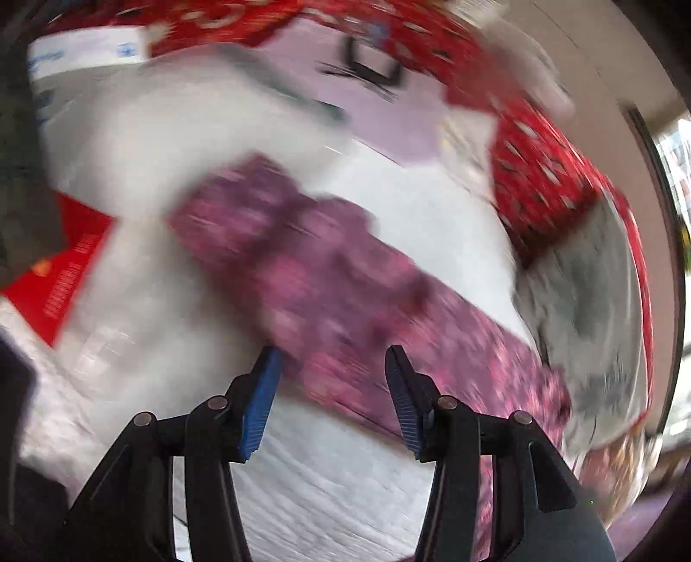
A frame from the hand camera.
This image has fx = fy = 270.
Find the distance between pixel [199, 362] and the camera. A rough figure will do. approx. 13 cm
I'm trying to tell which is farther from the camera, pixel [495, 151] or pixel [301, 394]. pixel [495, 151]
Pixel [495, 151] from pixel [464, 280], distance? A rough figure will do. approx. 30 cm
Guess how far pixel [446, 77] is from the lens. A rough figure will do. approx. 37 cm
What's the camera depth reading for pixel [442, 138]? A rough figure will do. approx. 39 cm
How far into the scene is pixel [464, 280], counting from the camera? A rough figure will do. approx. 30 cm
